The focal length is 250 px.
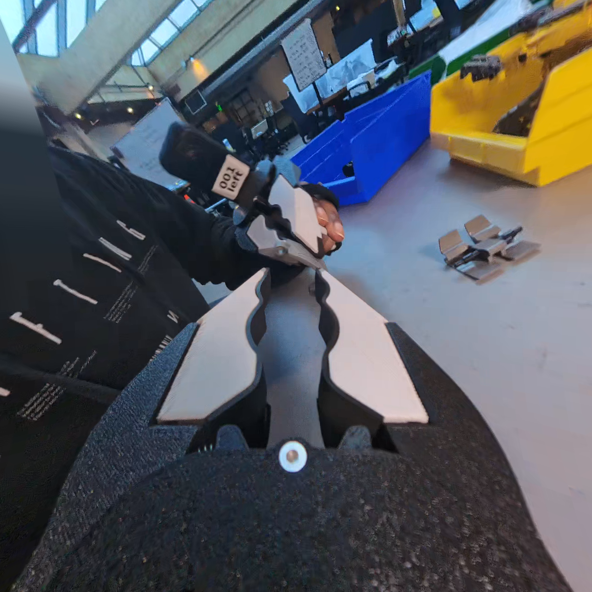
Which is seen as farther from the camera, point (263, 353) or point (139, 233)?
point (139, 233)

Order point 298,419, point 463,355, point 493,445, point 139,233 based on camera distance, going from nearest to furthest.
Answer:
point 493,445
point 463,355
point 298,419
point 139,233

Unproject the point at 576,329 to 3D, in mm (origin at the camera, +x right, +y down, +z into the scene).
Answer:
(174, 21, 154)

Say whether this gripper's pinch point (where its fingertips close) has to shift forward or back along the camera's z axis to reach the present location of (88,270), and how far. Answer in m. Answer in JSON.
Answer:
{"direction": "forward", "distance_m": 0.076}

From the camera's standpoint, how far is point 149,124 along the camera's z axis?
2397mm

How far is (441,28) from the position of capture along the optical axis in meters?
3.130

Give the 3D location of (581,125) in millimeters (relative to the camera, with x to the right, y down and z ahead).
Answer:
(251, -150, 218)

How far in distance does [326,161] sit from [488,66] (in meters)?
0.349

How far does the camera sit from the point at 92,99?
4.666 meters

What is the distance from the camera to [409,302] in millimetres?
233

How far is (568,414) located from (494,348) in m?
0.048

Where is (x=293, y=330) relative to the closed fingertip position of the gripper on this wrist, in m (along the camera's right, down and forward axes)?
(-0.003, 0.054, 0.134)

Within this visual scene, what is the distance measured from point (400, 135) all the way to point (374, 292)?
13.98 inches

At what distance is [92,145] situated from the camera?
14.748 feet

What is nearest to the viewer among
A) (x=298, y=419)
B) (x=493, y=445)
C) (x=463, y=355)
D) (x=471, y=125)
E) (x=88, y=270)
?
(x=493, y=445)

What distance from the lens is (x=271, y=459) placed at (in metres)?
0.051

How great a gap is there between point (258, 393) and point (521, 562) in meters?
0.058

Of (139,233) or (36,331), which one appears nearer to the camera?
(36,331)

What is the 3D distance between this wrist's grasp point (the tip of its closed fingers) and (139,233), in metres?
0.253

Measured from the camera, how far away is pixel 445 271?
23.9 centimetres

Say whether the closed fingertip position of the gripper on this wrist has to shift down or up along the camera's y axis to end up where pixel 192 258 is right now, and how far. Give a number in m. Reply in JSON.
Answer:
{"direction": "up", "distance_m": 0.048}

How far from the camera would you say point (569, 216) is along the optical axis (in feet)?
0.703

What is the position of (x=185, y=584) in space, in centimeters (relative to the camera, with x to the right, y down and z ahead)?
(-1.6, 4.3, 3.7)

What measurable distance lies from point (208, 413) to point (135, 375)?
20.1 cm

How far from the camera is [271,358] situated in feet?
0.888

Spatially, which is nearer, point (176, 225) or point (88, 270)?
point (88, 270)

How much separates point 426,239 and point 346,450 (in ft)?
0.953
